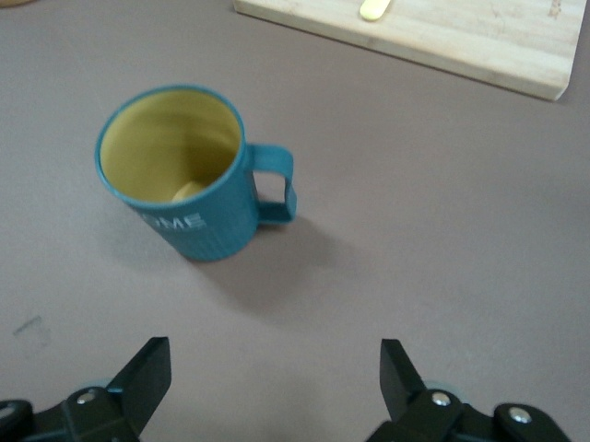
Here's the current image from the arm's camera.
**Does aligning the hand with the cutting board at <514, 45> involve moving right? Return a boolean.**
True

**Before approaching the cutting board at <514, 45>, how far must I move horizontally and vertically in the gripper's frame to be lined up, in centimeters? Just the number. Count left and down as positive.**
-20.9, -21.2

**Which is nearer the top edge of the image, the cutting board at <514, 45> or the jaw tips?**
The cutting board at <514, 45>

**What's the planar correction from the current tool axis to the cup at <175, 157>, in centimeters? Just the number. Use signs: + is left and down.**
+7.8, -10.3

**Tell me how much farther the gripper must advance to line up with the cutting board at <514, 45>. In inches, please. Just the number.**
7.1

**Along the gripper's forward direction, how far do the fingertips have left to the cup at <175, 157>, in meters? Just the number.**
0.103

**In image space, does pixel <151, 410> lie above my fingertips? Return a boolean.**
False

